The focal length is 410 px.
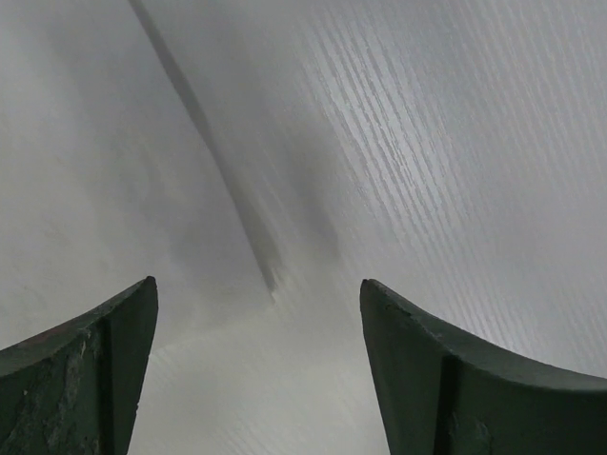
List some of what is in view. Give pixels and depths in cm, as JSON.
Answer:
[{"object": "bare tabletop", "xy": [484, 170], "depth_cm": 16.3}]

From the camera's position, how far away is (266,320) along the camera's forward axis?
0.178 m

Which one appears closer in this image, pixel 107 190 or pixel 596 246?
pixel 107 190

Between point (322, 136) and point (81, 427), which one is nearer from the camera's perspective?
point (81, 427)

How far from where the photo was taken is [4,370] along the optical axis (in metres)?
0.066

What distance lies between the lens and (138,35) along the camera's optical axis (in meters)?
0.136

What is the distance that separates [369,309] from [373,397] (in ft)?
0.262

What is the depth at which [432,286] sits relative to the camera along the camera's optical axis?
0.179 metres

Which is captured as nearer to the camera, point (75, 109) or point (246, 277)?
point (75, 109)

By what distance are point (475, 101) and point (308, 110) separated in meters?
0.061

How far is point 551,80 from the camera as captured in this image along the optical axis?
0.154 meters

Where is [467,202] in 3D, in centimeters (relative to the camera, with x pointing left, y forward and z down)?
(-6.4, 16.7, -1.0)

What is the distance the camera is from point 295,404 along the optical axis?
195 mm

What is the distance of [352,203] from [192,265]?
0.227 feet

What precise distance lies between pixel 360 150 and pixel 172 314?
0.339 ft

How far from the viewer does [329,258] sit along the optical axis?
171 mm

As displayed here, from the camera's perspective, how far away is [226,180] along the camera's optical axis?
0.511 ft

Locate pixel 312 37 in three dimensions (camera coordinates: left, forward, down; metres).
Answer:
(-0.003, 0.142, -0.065)
